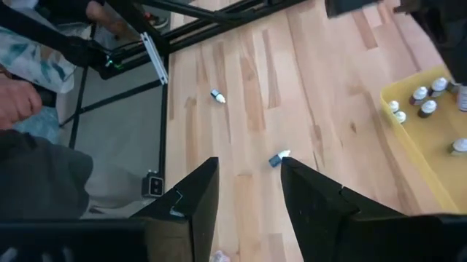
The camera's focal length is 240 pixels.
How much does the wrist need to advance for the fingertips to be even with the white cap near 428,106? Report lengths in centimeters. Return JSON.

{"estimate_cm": 28.4}

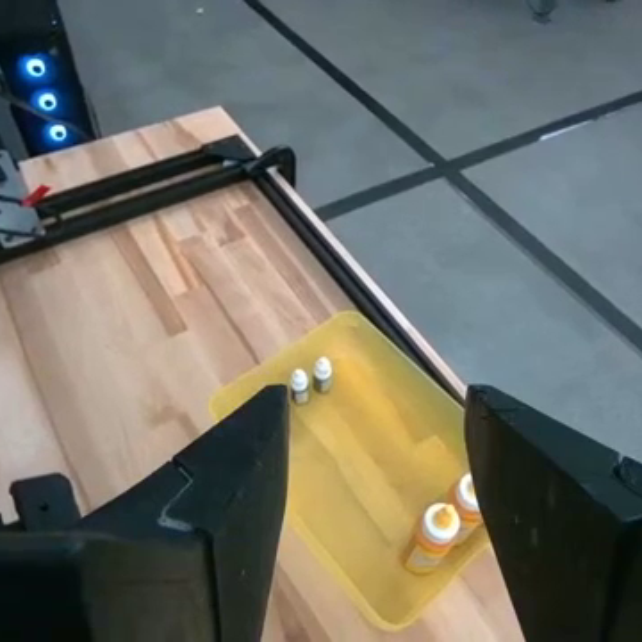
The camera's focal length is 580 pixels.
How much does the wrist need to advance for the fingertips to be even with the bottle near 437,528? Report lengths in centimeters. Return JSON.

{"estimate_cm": 25.8}

